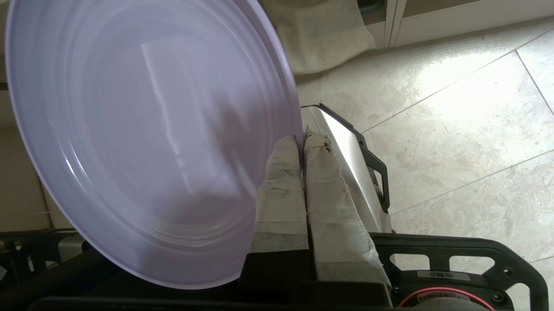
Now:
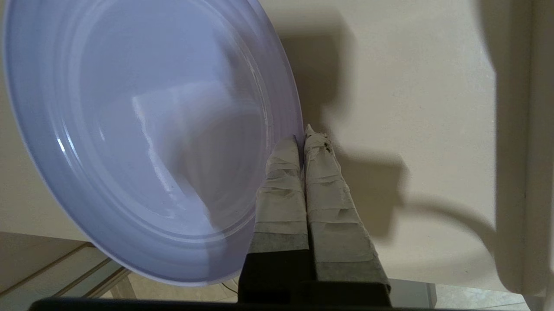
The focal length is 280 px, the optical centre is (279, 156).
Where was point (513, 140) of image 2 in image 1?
out of view
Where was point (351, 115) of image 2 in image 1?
out of view
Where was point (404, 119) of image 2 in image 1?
out of view
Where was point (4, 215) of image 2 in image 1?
out of view
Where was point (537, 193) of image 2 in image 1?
out of view
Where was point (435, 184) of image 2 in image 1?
out of view
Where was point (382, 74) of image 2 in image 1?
out of view
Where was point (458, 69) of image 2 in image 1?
out of view
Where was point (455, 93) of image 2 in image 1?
out of view
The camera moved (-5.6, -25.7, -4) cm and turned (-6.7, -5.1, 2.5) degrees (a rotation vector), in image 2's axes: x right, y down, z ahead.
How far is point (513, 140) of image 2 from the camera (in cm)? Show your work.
Match in image 1: out of view, so can't triangulate
Depth: about 11.9 cm
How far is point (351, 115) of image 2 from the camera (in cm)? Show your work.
Match in image 1: out of view, so can't triangulate
Depth: about 14.6 cm
